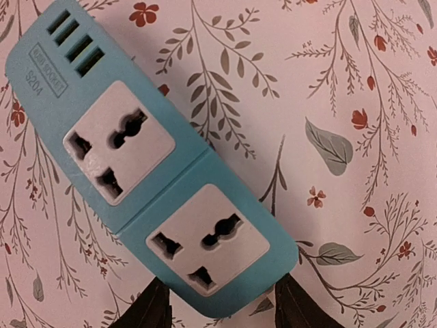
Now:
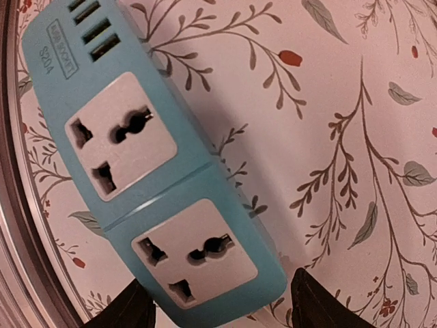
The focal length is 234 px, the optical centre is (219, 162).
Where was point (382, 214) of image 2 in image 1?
[16, 21]
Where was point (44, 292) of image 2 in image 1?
out of view
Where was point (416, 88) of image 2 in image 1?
out of view
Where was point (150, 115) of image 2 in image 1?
moved
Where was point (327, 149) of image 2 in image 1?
out of view
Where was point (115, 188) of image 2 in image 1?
moved
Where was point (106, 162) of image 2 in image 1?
moved
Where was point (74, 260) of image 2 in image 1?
out of view
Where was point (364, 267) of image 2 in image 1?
[0, 61]
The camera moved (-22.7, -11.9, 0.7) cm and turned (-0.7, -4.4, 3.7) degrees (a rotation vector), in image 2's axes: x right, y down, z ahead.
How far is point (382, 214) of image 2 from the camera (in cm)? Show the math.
In image 1: (16, 21)
Lens distortion: too large to triangulate
Depth ≈ 10.1 cm
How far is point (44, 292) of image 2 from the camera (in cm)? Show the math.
In image 1: out of view, so can't triangulate
Depth ≈ 11.7 cm
